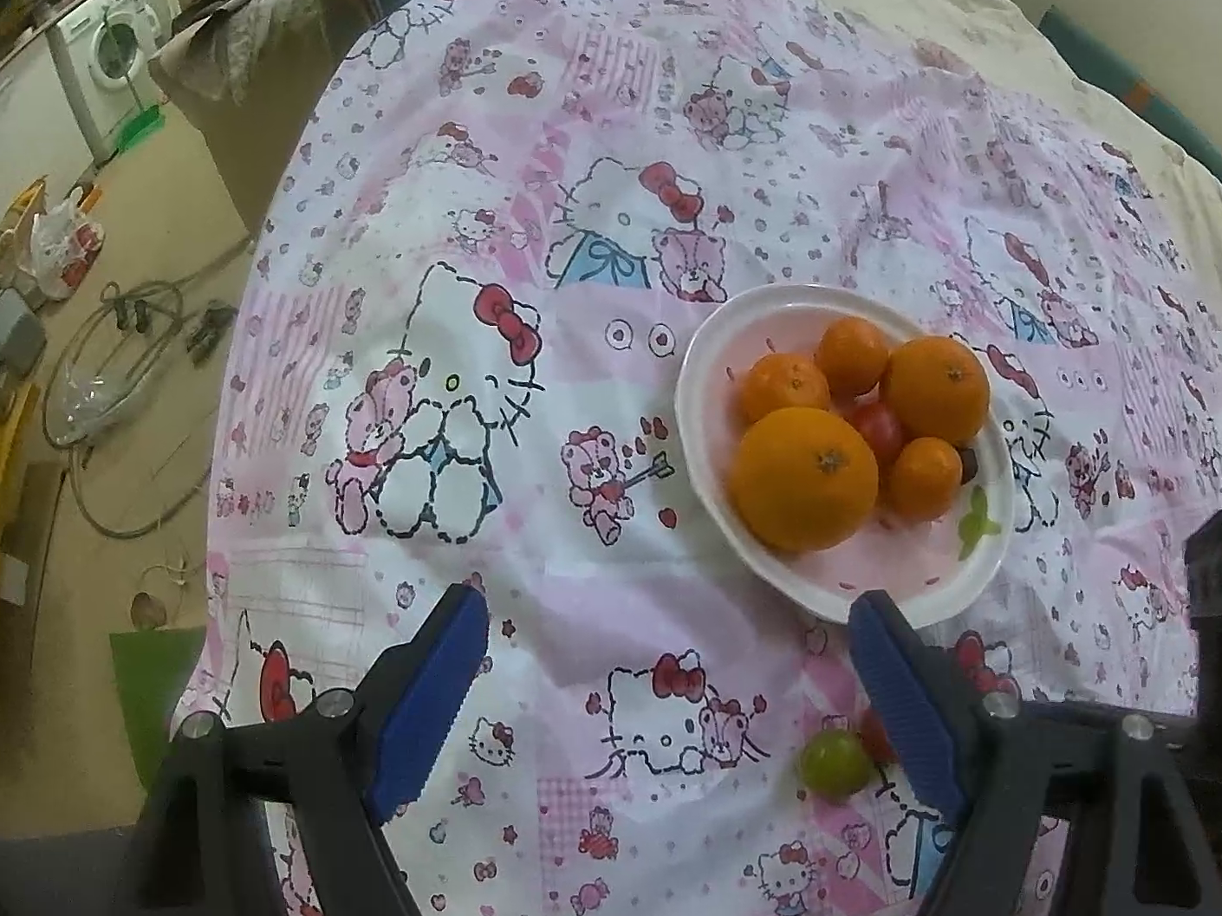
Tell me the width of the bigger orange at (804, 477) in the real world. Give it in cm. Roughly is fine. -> 6 cm
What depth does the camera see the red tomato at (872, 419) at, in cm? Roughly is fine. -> 26 cm
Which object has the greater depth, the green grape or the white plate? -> The white plate
